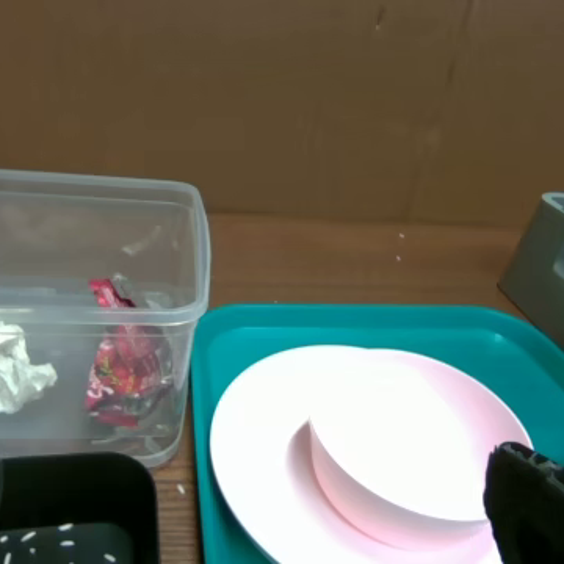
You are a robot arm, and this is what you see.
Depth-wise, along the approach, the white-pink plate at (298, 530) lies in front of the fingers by 0.103 metres.
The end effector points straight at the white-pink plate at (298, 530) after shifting 0.027 metres to the right and 0.150 metres down.
